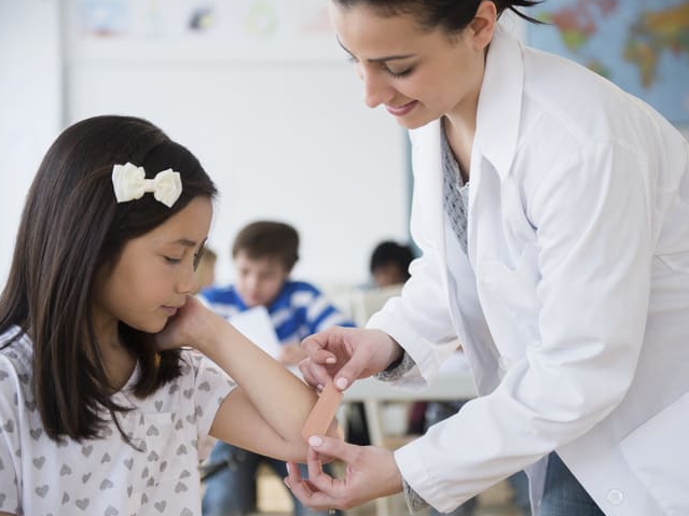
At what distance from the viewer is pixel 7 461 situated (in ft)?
3.86

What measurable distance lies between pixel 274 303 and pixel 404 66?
2.15m

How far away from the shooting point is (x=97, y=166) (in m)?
1.26

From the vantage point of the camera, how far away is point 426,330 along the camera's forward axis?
1.49 metres

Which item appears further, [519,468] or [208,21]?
[208,21]

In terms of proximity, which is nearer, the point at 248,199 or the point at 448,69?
the point at 448,69

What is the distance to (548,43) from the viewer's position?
18.5 feet

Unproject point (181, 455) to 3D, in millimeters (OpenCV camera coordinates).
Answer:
(-236, 286, 1383)

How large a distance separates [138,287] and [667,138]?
0.71m

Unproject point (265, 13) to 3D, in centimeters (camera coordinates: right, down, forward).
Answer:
(-45, -140, 545)

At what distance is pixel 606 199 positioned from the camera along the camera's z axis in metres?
1.06

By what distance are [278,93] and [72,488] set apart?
435 centimetres

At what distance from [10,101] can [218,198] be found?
4.35 metres

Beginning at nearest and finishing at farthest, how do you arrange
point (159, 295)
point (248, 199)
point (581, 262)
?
point (581, 262) < point (159, 295) < point (248, 199)

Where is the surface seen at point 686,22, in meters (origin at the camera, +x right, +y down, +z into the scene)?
(2.01, -1.39, 5.62)

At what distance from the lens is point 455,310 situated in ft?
4.54

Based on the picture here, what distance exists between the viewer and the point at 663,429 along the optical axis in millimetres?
1134

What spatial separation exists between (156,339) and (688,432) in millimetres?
741

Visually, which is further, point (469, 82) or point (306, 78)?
point (306, 78)

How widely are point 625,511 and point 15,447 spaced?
0.75 m

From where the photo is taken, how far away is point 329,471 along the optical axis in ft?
9.34

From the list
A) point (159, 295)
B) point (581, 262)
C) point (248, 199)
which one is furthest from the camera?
point (248, 199)

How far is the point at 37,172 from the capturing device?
130 centimetres
